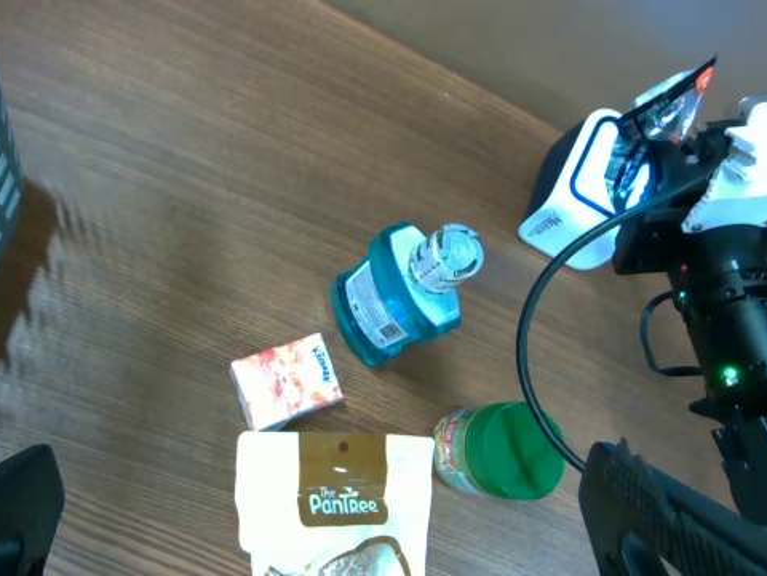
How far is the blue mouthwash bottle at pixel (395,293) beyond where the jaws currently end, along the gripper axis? 21.5 centimeters
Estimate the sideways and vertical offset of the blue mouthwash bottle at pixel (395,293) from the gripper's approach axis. 4.4 centimeters to the right, 7.1 centimeters down
